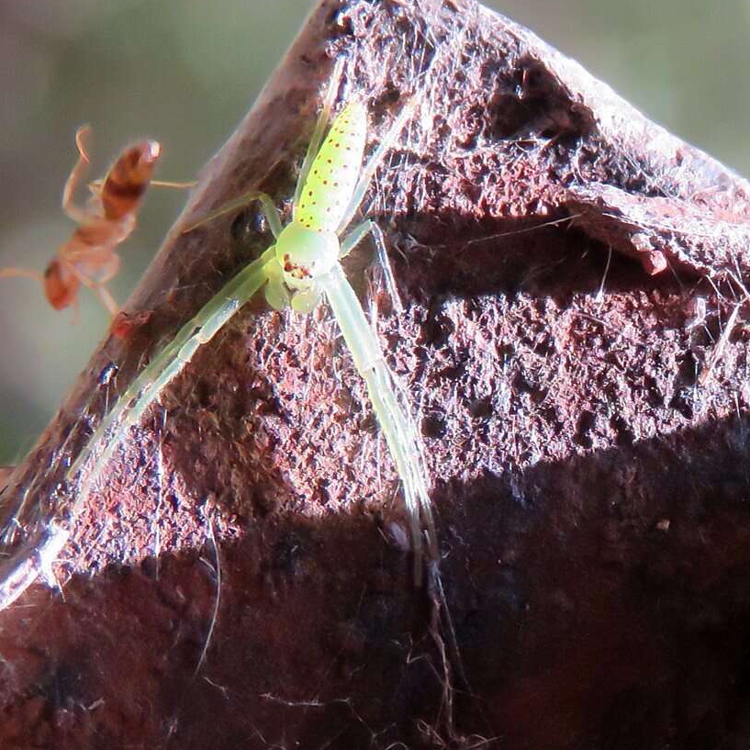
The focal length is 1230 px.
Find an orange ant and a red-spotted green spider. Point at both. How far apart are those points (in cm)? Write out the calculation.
Orange ant: at (90, 229), depth ≈ 4.2 cm
Red-spotted green spider: at (309, 283), depth ≈ 3.1 cm
Offset in the image plane ≈ 0.8 cm
Depth offset = 4.2 − 3.1 = 1.1 cm
Total distance = √(offset in the image plane² + depth offset²) = √(0.8² + 1.1²) = 1.4 cm
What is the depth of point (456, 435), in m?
0.030
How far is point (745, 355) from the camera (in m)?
0.030
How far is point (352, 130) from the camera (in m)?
0.031
